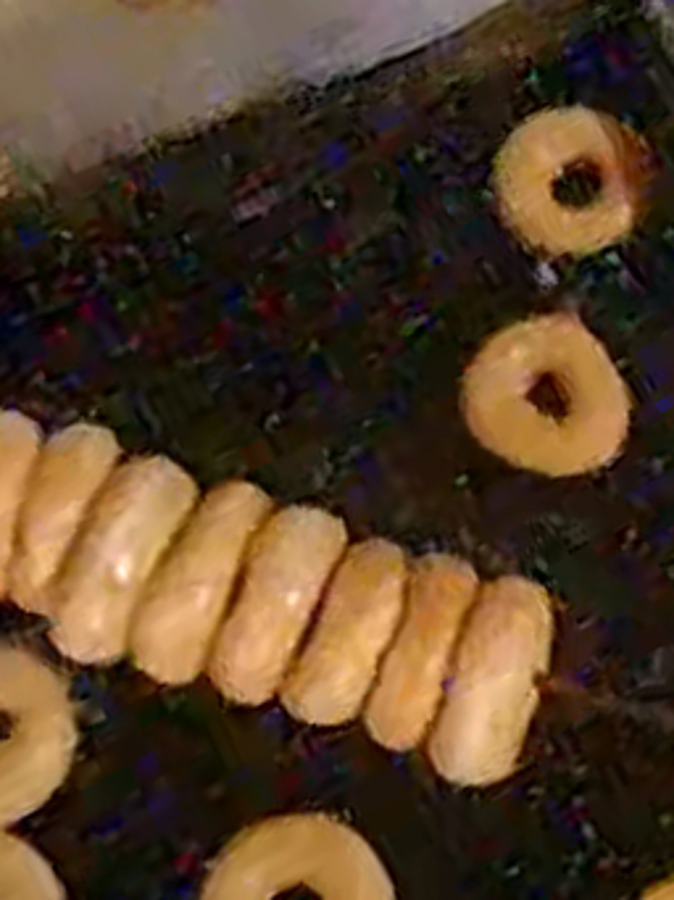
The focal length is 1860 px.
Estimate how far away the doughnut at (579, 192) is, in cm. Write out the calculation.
Opposite edges: (491, 178), (649, 178)
Actual span ≈ 7.5 cm
Span in pixels = 649 − 491 = 158 px
Depth = focal length × actual span / span in pixels = 1860 × 7.5 / 158 = 88.3 cm
